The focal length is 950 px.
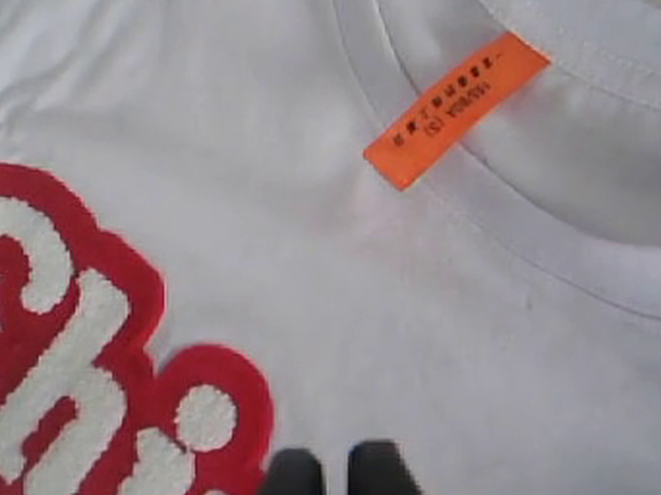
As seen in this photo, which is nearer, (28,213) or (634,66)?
(634,66)

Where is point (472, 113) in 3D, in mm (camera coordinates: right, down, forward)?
(35, -33, 236)

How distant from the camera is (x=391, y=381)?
243mm

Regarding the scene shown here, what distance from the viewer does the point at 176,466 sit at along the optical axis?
260 mm

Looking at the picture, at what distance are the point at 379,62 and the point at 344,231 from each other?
0.05 m

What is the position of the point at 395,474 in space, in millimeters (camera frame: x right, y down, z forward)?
(7, 25, 106)

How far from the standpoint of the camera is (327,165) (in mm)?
262

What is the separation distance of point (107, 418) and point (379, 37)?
13.1cm

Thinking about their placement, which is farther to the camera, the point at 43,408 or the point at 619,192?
the point at 43,408

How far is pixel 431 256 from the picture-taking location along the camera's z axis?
9.66 inches

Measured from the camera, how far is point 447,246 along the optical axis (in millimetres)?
244

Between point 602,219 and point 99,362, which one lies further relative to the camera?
point 99,362

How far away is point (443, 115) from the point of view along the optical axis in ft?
0.77

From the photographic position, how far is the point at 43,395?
0.924 feet

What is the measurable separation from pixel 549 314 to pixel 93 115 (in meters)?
0.15

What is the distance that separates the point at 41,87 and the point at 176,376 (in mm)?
107

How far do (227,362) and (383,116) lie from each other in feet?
0.26

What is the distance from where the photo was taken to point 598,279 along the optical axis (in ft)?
0.73

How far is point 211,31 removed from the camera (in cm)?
28.6

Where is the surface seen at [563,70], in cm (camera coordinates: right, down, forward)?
(5.9, -4.5, 24.1)

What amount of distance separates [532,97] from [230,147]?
0.286 ft
